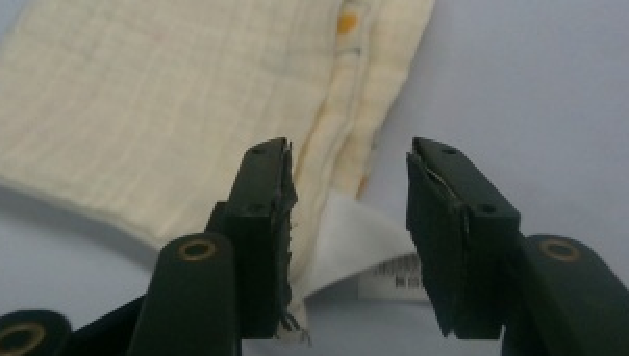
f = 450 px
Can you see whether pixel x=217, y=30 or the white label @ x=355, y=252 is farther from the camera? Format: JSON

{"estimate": "pixel x=217, y=30"}

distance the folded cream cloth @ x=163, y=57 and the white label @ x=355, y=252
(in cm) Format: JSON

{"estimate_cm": 11.3}

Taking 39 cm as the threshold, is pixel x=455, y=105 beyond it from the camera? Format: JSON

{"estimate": false}

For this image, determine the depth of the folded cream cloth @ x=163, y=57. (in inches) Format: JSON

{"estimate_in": 7.1}

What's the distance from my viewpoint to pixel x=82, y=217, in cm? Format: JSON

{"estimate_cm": 16.4}

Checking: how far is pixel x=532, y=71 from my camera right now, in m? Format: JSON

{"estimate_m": 0.169}

